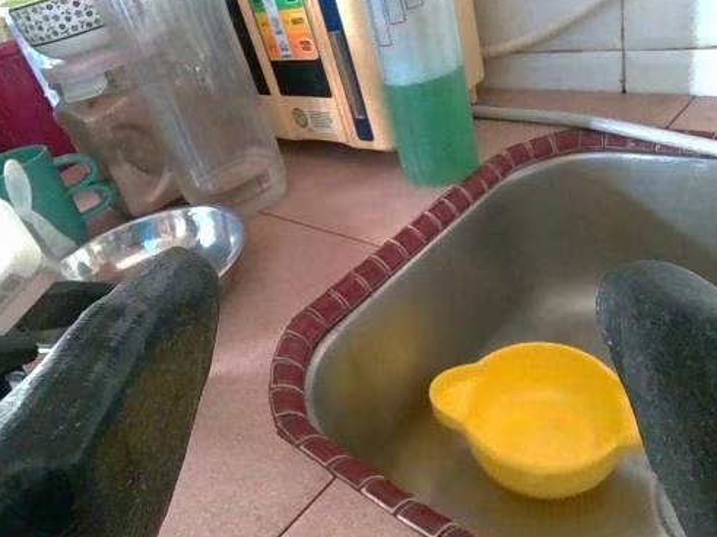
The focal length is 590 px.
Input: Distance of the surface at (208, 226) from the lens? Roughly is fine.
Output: 419 mm
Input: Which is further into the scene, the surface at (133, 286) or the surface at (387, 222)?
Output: The surface at (387, 222)
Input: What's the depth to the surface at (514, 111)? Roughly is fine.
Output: 492 mm
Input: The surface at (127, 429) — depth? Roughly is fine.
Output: 67 mm
